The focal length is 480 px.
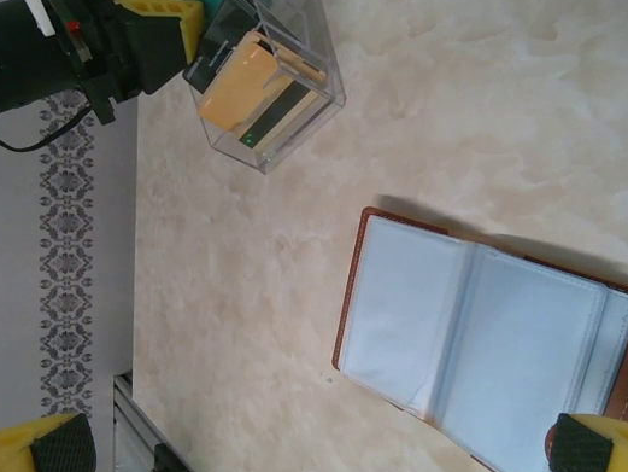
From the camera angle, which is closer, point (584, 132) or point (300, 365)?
point (584, 132)

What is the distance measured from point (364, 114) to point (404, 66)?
0.125 feet

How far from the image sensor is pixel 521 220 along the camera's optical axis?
0.213 metres

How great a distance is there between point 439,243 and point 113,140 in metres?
0.626

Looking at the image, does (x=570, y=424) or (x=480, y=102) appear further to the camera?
(x=480, y=102)

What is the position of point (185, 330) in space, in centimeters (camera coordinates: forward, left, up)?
(52.0, 14.2, -10.4)

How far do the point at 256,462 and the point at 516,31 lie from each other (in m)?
0.368

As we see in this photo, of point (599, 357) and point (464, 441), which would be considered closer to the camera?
point (599, 357)

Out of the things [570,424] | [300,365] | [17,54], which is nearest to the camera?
[570,424]

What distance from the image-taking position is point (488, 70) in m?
0.228

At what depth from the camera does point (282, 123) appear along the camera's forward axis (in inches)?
13.19

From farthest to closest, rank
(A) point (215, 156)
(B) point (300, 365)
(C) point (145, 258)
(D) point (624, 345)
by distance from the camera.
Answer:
(C) point (145, 258) → (A) point (215, 156) → (B) point (300, 365) → (D) point (624, 345)

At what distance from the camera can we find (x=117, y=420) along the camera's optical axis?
29.07 inches

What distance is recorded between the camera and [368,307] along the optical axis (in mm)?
263

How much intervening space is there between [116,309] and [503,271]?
26.48 inches

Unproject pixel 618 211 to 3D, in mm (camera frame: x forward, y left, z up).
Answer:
(181, -118, 9)

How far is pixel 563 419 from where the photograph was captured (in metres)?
0.088

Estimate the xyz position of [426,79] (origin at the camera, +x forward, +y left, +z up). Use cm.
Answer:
(25.8, -6.0, 8.4)

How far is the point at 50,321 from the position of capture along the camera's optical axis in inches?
27.05

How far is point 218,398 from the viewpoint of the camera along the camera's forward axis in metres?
0.455

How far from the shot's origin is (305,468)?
13.49 inches

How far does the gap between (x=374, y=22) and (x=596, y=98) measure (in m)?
0.146

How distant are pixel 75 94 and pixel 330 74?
1.698 feet
